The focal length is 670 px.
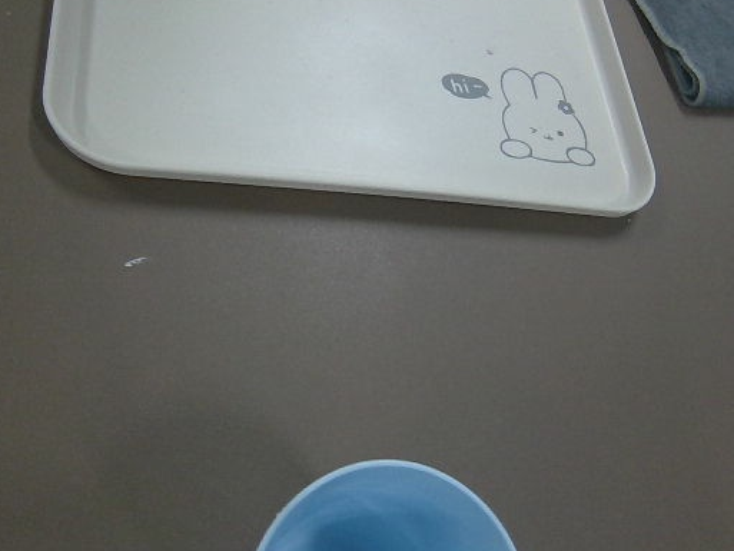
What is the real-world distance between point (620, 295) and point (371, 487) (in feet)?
0.657

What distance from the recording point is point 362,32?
1.171ft

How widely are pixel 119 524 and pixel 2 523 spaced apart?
1.42 inches

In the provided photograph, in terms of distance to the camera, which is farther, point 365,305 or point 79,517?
point 365,305

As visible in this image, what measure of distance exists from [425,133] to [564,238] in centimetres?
8.9

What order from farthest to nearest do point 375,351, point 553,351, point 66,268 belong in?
point 553,351 → point 375,351 → point 66,268

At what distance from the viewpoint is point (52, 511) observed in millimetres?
221

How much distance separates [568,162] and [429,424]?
6.80 inches

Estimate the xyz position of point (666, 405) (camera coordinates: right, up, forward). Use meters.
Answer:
(0.143, -0.062, 0.314)

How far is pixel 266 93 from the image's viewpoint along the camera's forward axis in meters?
0.321

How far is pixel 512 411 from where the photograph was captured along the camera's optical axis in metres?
0.288

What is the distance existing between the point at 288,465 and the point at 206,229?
4.08 inches

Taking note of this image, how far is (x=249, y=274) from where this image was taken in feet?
0.916

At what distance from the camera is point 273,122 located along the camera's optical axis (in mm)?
315

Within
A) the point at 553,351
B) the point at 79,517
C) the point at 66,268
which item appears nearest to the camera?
the point at 79,517

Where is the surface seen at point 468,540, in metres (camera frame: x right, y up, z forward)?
(0.028, -0.074, 0.183)

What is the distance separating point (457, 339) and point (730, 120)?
26.5 cm

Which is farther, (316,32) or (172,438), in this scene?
(316,32)

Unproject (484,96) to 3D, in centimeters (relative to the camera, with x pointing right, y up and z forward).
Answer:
(6.4, 9.7, 36.4)

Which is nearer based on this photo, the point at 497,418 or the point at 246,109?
the point at 497,418

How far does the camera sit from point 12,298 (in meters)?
0.247

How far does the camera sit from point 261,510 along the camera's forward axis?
24.1 centimetres

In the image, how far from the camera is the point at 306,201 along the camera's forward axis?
0.303 meters
